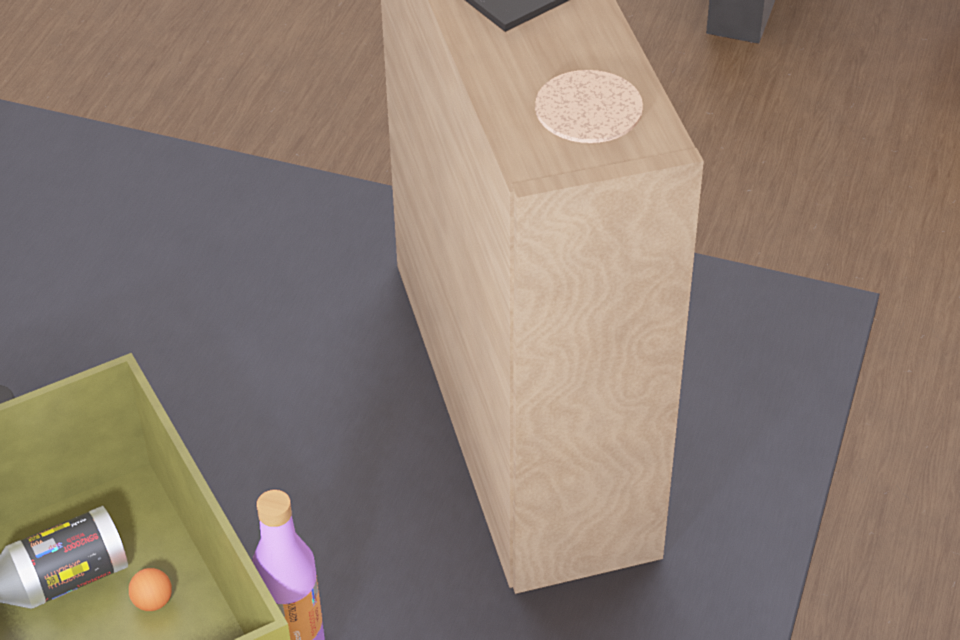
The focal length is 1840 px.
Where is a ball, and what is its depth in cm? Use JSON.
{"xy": [150, 589], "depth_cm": 183.4}
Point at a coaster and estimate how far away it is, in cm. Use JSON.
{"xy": [589, 106], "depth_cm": 154.8}
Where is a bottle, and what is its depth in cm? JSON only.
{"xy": [288, 568], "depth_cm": 170.6}
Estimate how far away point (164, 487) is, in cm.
196.1
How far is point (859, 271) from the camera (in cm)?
335.0
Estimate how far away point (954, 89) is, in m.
3.703
